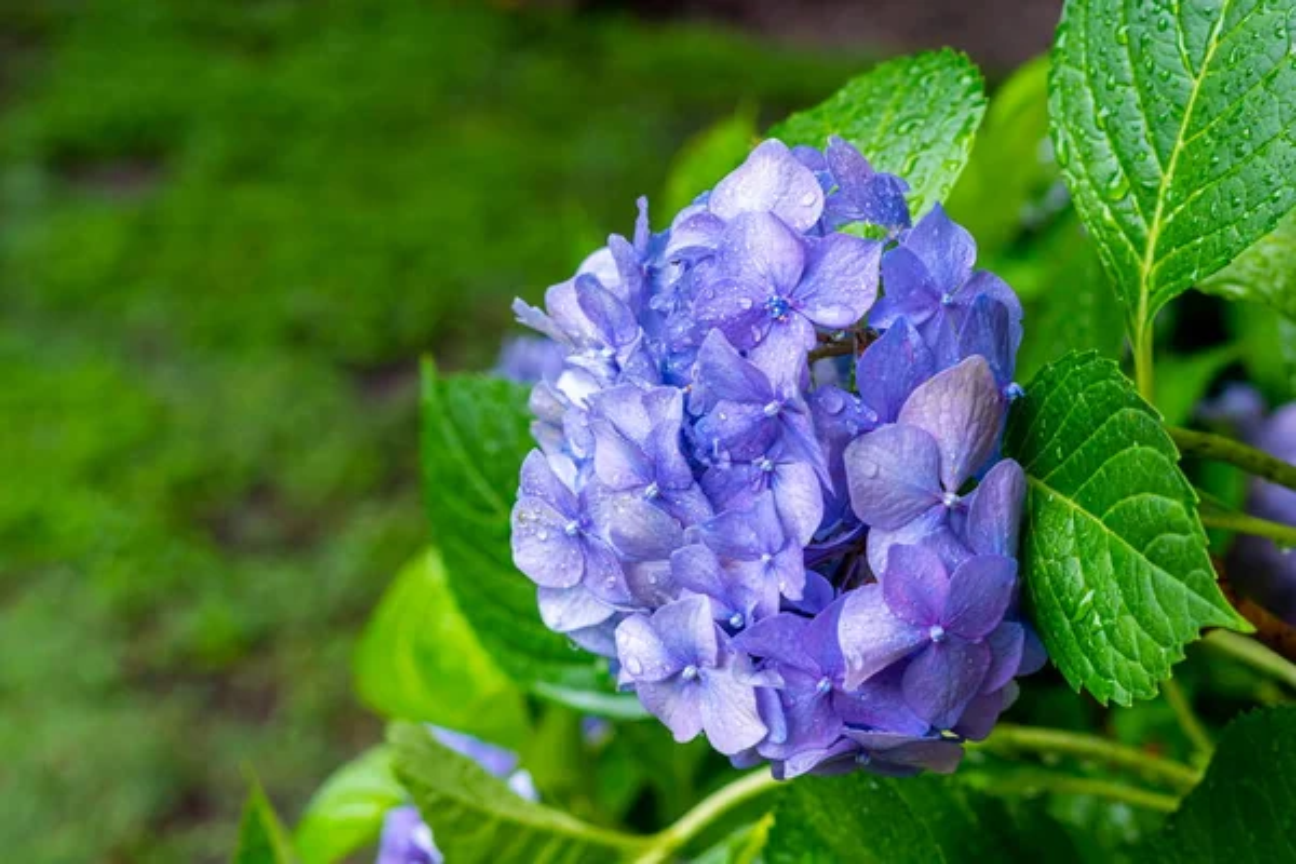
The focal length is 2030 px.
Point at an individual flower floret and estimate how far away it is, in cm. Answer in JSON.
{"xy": [925, 459], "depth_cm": 37.4}
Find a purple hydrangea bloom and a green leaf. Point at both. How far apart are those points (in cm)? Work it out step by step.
Purple hydrangea bloom: pixel (785, 471), depth ≈ 38.4 cm
Green leaf: pixel (1109, 532), depth ≈ 36.9 cm
Offset across the image ≈ 5.9 cm
Depth offset = 38.4 − 36.9 = 1.5 cm
Straight-line distance = √(offset across the image² + depth offset²) = √(5.9² + 1.5²) = 6.1 cm
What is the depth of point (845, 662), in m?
0.38
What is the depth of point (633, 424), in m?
0.39
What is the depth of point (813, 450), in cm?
38.2
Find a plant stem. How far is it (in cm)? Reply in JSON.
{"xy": [1091, 750], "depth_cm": 50.7}
